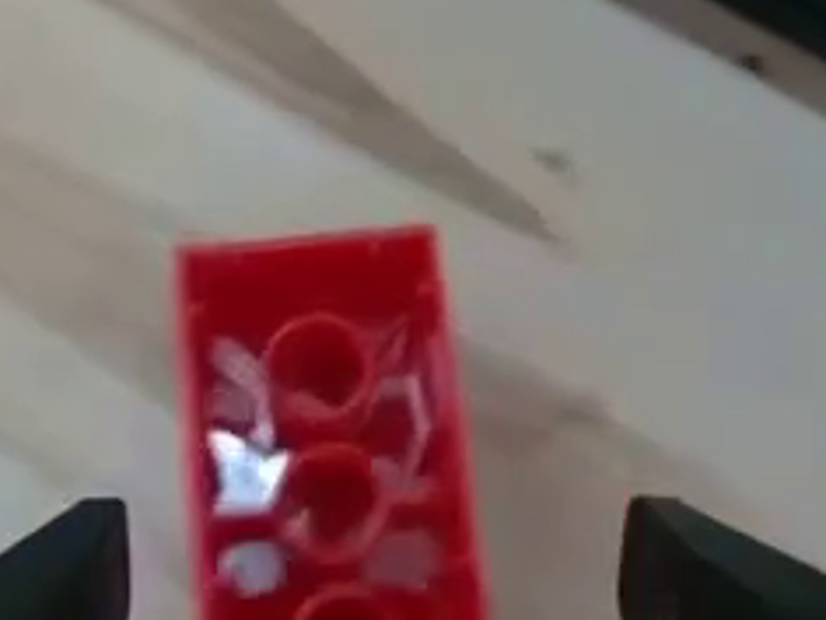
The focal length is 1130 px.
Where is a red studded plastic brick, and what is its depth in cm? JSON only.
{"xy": [341, 576], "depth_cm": 12.6}
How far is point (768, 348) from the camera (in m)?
0.153
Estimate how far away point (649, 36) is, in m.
0.168
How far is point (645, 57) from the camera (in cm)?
16.7
